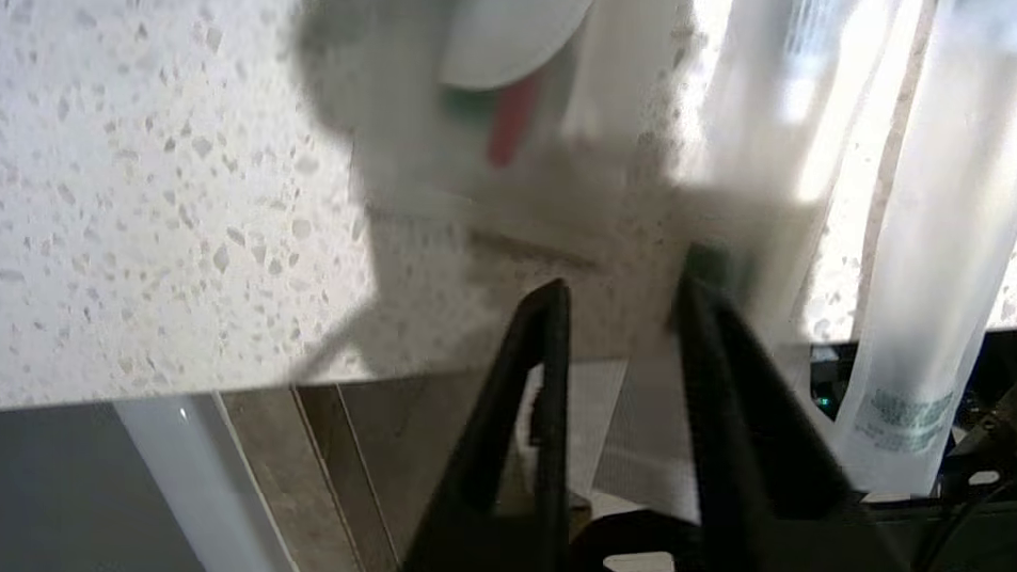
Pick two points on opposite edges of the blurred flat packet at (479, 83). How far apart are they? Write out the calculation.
True size: about 7.1 cm
Edge pixels: (368, 70), (647, 104)
Size in the image = sqrt((647 - 368)^2 + (104 - 70)^2) = 281 px
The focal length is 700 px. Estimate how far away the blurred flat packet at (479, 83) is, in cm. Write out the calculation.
Depth = focal length * true size / size in the image = 700 * 7.1 / 281 = 17.7 cm
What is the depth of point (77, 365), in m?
0.228
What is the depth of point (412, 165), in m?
0.187
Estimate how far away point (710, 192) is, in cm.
18.3
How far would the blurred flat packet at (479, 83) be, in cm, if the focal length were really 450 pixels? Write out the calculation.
Depth = focal length * true size / size in the image = 450 * 7.1 / 281 = 11.4 cm
